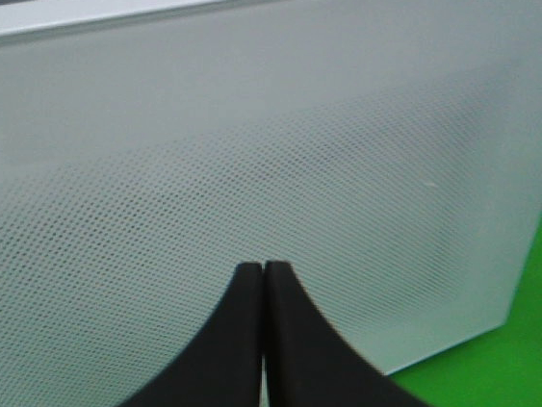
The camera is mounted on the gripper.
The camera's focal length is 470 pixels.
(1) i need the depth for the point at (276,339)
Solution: The camera is 8.7 cm from the point at (276,339).
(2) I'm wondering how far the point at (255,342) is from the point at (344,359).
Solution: It comes to 1.7 cm.
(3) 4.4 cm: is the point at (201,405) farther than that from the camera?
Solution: Yes
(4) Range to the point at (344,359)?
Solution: Depth: 7.8 cm.
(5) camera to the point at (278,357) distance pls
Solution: About 8.1 cm.
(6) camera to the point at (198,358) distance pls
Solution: 7.8 cm from the camera.
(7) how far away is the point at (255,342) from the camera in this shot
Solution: Roughly 8.6 cm from the viewpoint.
